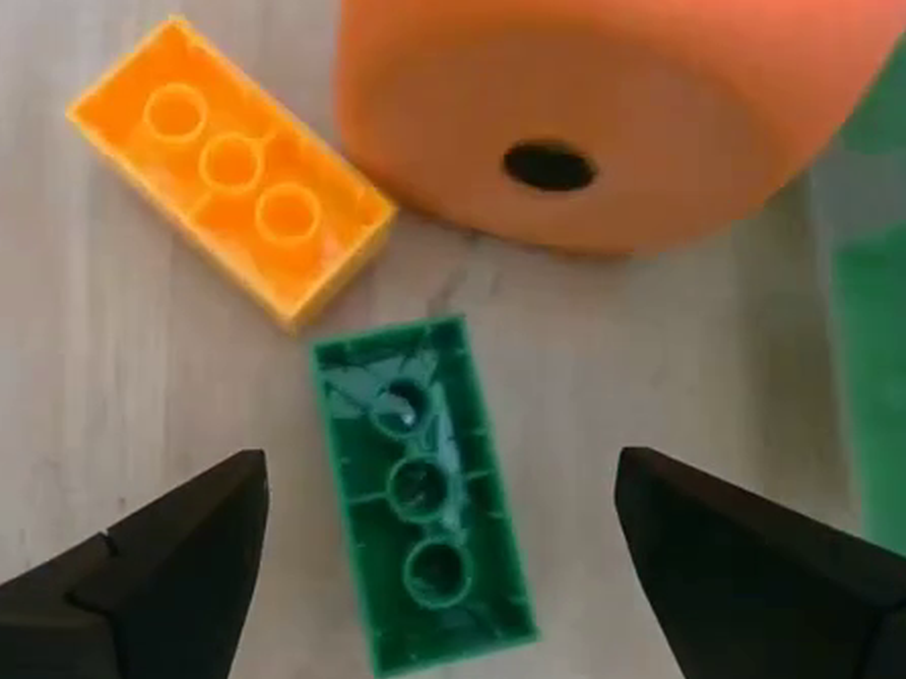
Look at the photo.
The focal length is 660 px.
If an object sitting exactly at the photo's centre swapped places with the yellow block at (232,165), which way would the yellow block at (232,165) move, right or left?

right

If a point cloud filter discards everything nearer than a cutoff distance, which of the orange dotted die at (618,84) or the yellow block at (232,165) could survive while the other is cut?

the yellow block

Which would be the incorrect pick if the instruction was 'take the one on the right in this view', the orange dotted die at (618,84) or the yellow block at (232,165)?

the yellow block

